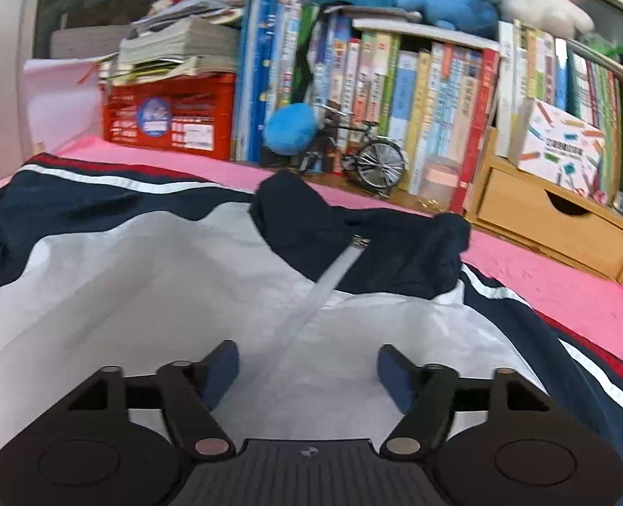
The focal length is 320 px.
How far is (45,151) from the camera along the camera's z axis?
0.467 m

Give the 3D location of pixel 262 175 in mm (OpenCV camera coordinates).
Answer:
(-66, -105, 428)

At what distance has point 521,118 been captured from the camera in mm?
320

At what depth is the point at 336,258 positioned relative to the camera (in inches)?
8.85

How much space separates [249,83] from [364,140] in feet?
0.616

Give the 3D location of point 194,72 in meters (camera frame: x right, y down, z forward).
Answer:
(-0.150, -0.236, 0.357)

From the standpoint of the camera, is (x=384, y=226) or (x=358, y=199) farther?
(x=358, y=199)

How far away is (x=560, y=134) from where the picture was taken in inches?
11.35

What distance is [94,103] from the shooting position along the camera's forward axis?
20.94 inches

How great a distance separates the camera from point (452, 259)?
0.204 m

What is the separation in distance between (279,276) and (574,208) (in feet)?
1.222

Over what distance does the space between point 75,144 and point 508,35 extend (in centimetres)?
79.2

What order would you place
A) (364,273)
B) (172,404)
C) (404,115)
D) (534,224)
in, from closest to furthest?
(172,404), (364,273), (534,224), (404,115)

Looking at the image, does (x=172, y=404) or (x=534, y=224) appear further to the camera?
(x=534, y=224)

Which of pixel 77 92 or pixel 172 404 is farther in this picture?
pixel 77 92

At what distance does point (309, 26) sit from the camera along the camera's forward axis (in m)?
0.379

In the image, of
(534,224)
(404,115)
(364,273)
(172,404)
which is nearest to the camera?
(172,404)

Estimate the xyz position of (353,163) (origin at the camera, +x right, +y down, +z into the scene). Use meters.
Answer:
(0.057, -0.124, 0.438)

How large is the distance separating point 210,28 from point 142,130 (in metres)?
0.253

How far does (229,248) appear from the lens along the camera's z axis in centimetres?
22.0

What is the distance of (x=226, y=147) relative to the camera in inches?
18.74

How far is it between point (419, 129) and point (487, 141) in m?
0.098

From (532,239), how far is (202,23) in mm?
533
